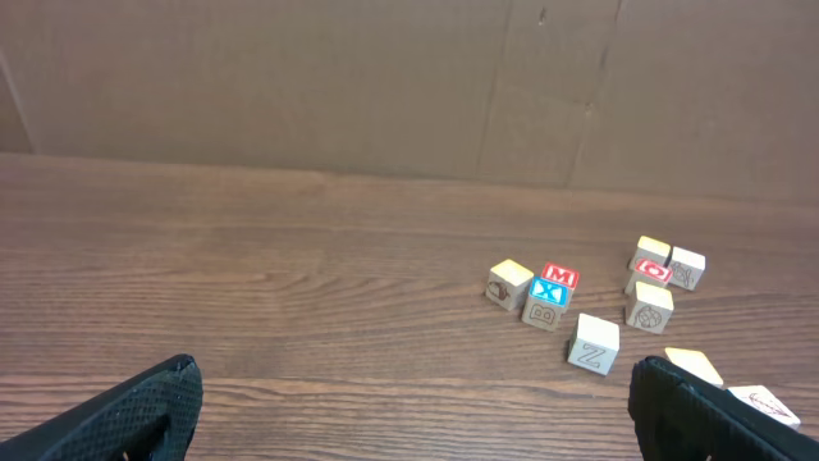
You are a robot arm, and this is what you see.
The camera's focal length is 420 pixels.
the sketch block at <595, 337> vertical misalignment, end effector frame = down by 14.0 centimetres
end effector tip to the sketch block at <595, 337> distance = 26.8 centimetres
